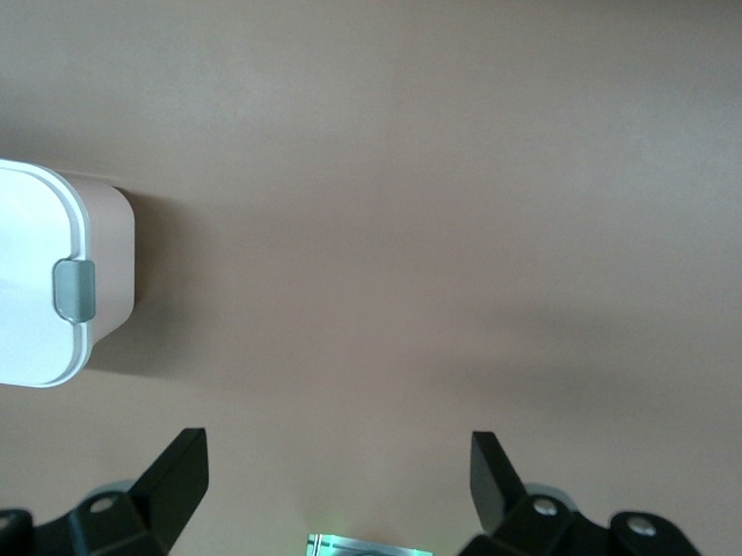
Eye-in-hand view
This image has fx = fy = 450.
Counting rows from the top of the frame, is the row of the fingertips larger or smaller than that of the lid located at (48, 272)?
larger

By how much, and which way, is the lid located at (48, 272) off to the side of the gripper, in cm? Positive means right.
-31.4

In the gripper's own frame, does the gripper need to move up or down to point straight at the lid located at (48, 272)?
up

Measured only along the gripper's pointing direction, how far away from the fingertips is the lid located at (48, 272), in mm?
291

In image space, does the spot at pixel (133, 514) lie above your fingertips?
no

